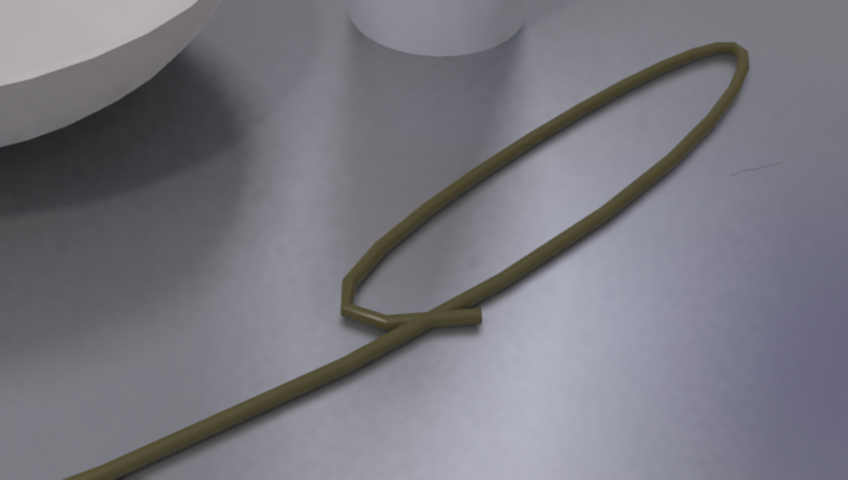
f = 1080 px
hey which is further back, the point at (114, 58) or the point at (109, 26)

point at (109, 26)

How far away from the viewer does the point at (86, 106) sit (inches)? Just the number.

10.9

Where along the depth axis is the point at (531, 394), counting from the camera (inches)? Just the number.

9.6

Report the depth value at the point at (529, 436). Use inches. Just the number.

9.3

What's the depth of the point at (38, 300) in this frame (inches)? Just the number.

10.3

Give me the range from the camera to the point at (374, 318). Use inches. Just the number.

10.1

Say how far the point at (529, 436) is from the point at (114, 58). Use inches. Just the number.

5.3

